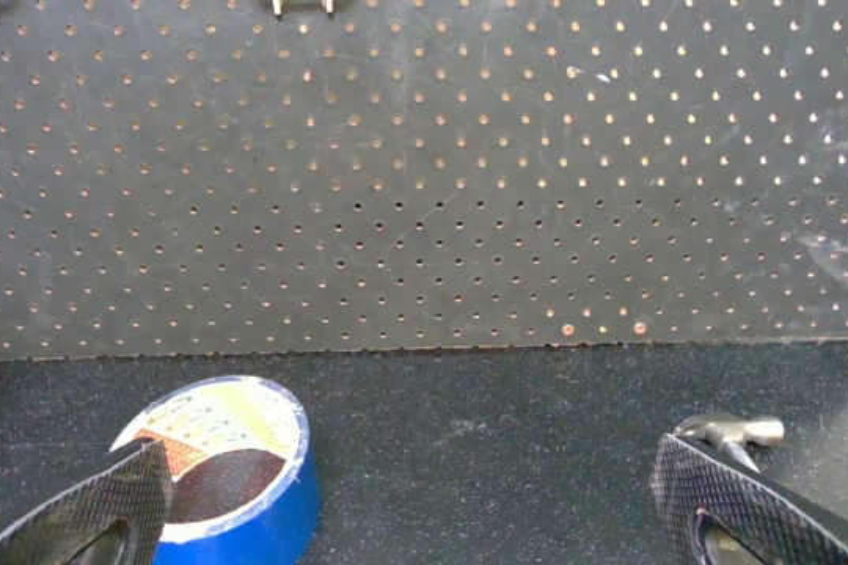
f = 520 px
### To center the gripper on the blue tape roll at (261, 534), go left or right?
left

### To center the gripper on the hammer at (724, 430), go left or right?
right

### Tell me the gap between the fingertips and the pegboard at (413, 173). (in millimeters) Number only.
239

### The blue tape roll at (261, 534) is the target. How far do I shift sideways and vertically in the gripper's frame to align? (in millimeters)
64 left / 115 down

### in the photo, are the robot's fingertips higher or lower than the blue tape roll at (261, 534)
higher

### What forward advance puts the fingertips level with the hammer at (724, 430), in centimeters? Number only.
14.1

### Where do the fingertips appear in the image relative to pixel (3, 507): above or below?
above

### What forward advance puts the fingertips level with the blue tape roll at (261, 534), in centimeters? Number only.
6.2

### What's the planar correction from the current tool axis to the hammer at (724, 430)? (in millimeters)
169 right / 130 down

